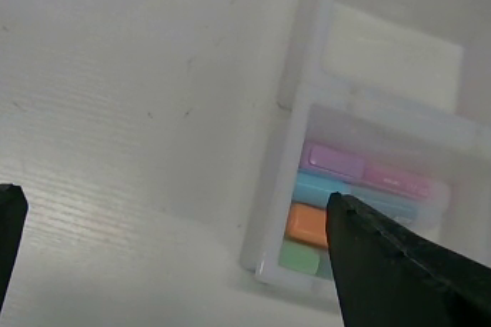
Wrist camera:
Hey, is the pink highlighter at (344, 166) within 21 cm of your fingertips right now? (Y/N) N
